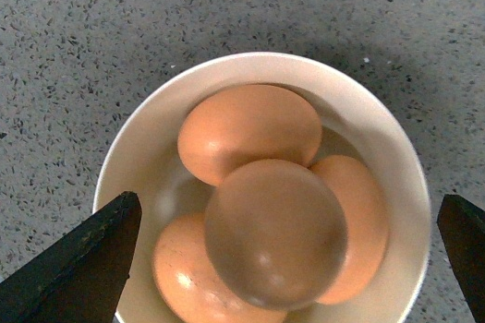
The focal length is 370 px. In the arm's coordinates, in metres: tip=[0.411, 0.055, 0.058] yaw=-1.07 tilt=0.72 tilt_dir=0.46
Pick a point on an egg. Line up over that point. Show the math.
Egg: at (246, 124)
Spot straight below the gripper: (282, 204)
Gap right in the image ≈ -0.010 m
Gap up in the image ≈ 0.027 m
Image right, in the arm's axes = (cos(yaw), sin(yaw)) = (cos(-1.07), sin(-1.07)) = (0.480, -0.877)
Image up, in the arm's axes = (-sin(yaw), cos(yaw)) = (0.877, 0.480)
Move = gap right * image right + gap up * image up = -0.010 * (0.480, -0.877) + 0.027 * (0.877, 0.480) = (0.019, 0.022) m
Target = tip + move = (0.411, 0.055) + (0.019, 0.022) = (0.430, 0.077) m
Length of the move = sqrt(0.019^2 + 0.022^2) = 0.029 m
Lined up before the move (within 0.02 m)? 0.029 >= 0.02, so no
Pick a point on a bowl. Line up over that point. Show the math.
Bowl: at (143, 165)
Spot straight below the gripper: (282, 204)
Gap right in the image ≈ -0.049 m
Gap up in the image ≈ 0.013 m
Image right, in the arm's axes = (cos(yaw), sin(yaw)) = (cos(-1.07), sin(-1.07)) = (0.480, -0.877)
Image up, in the arm's axes = (-sin(yaw), cos(yaw)) = (0.877, 0.480)
Move = gap right * image right + gap up * image up = -0.049 * (0.480, -0.877) + 0.013 * (0.877, 0.480) = (-0.012, 0.049) m
Target = tip + move = (0.411, 0.055) + (-0.012, 0.049) = (0.399, 0.104) m
Length of the move = sqrt((-0.012)^2 + 0.049^2) = 0.050 m
Lined up before the move (within 0.02 m)? 0.050 >= 0.02, so no
